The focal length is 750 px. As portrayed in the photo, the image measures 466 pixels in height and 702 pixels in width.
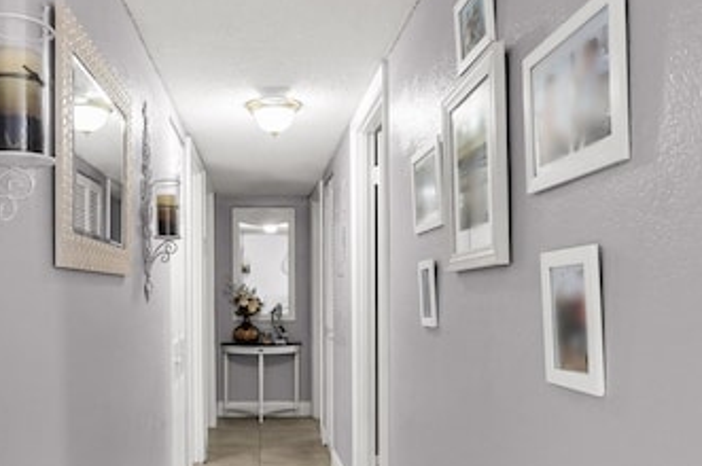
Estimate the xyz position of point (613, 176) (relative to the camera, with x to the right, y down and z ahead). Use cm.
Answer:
(39, -8, 117)

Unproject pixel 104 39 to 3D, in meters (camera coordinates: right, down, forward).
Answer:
(-0.72, -0.56, 2.18)

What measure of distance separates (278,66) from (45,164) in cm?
221

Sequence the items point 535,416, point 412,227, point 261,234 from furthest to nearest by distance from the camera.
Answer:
1. point 261,234
2. point 412,227
3. point 535,416

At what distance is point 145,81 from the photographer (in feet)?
9.62

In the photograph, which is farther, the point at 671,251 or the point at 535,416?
the point at 535,416

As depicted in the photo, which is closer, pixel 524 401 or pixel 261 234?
pixel 524 401

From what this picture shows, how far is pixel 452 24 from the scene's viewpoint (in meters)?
2.12

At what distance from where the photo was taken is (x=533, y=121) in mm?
1459

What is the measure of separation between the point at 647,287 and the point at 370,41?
2.13m

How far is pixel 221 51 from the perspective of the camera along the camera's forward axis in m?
3.05

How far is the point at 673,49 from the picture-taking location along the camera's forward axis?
40.3 inches

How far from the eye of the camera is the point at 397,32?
2911 mm

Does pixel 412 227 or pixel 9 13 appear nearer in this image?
pixel 9 13

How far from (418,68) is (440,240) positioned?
24.8 inches

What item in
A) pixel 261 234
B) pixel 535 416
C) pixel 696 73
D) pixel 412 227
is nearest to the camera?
pixel 696 73

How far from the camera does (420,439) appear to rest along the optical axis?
250cm

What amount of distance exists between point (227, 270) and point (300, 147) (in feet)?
8.57

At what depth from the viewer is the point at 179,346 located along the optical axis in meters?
4.17

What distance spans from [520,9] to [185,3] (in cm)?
135

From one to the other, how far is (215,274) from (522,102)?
6.08 metres

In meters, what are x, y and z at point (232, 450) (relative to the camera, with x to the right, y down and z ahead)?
(-0.94, 1.72, 5.78)

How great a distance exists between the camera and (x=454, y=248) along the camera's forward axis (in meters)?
1.99
